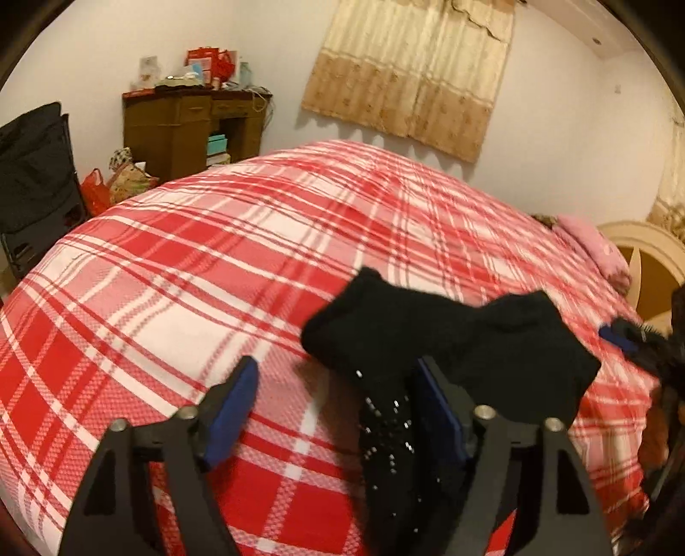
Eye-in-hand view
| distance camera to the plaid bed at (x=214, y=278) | 16.4 cm. |
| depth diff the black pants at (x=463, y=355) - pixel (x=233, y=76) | -134.3 cm. |
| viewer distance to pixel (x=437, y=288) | 25.7 cm. |
